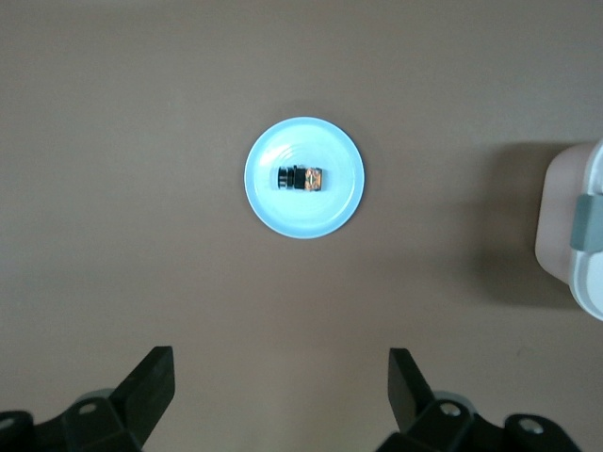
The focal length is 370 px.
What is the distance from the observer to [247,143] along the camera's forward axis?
0.579 m

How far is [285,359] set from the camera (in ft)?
2.080

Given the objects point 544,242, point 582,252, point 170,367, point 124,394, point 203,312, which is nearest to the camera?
point 124,394

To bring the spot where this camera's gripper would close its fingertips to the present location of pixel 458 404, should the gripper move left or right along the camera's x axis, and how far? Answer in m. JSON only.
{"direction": "right", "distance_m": 0.056}

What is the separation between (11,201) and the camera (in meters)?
0.628

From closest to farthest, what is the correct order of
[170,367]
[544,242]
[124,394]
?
[124,394], [170,367], [544,242]

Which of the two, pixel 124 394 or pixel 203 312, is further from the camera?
pixel 203 312

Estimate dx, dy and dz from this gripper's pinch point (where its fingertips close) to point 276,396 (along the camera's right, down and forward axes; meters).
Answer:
(-0.039, 0.235, 0.483)

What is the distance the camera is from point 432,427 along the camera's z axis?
0.097m

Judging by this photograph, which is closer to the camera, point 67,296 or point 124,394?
point 124,394

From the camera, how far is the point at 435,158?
558mm

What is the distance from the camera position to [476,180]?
0.558 m

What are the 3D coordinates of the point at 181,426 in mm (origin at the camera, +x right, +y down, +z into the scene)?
(-229, 365, 674)

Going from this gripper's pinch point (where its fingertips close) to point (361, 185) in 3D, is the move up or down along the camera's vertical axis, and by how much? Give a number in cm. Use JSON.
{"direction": "up", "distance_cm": 13.0}

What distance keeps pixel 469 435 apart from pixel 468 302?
546mm

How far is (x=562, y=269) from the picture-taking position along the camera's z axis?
46.8cm

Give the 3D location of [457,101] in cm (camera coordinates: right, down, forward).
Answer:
(22.8, -19.3, 54.2)

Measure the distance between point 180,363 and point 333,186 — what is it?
416 millimetres

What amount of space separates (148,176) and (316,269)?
0.317 metres

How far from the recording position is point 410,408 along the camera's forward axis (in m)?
0.119

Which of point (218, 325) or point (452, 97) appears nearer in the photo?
point (452, 97)

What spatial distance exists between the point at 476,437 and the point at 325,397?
1.943ft

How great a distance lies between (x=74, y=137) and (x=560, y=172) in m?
0.741

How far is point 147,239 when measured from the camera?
0.619m

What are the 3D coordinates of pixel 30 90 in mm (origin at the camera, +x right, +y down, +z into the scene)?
(-449, -228, 594)

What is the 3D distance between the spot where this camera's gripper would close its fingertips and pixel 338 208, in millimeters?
427

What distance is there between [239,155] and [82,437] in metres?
0.524
